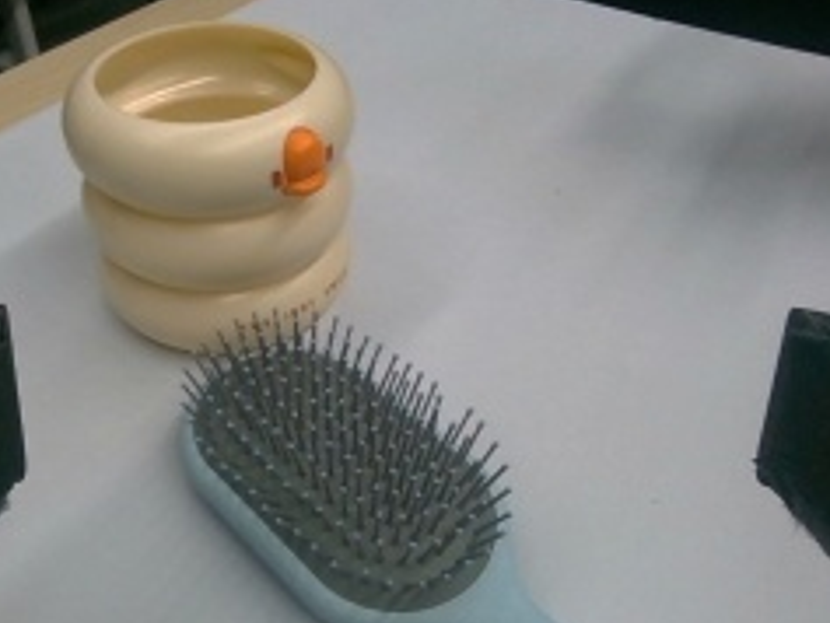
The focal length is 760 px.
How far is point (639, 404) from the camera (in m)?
0.286
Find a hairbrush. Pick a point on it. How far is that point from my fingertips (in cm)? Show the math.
Where the fingertips would meet: pixel (386, 333), depth ~ 11.4 cm
Hairbrush: pixel (355, 488), depth ~ 22.7 cm
Ahead = object depth - fingertip depth = 22.7 - 11.4 = 11.3 cm
Right of the fingertips ~ 0.0 cm
Down from the fingertips ~ 5.4 cm
Total distance = sqrt(ahead**2 + right**2 + down**2) = sqrt(11.3**2 + 0.0**2 + 5.4**2) = 12.5 cm
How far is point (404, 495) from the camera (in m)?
0.226
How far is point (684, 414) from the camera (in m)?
0.282
